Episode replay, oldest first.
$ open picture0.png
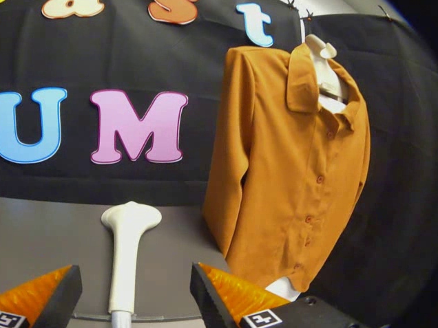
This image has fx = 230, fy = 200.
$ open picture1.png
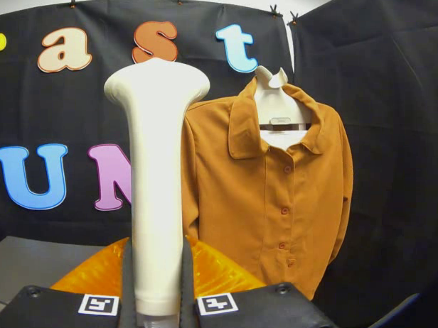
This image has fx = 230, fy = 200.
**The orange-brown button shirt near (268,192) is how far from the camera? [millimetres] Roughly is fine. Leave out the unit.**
459

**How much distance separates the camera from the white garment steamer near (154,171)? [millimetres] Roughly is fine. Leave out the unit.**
130

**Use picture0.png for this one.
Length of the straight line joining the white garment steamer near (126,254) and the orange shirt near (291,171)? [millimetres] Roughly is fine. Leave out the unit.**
333

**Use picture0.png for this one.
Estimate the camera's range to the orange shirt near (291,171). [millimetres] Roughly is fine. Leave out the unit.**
413

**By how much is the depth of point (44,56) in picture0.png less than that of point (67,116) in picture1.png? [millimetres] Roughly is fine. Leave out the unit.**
226

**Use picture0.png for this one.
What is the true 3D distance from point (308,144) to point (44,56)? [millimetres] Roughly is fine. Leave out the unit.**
843

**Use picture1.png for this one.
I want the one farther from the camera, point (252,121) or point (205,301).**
point (252,121)

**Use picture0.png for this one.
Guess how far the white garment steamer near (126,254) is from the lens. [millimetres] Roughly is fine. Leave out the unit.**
314

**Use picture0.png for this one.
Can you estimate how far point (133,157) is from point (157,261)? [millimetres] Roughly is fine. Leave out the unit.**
577

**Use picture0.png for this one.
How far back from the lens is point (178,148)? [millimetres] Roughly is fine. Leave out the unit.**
901

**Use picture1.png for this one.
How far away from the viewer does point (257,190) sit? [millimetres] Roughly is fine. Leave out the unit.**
452

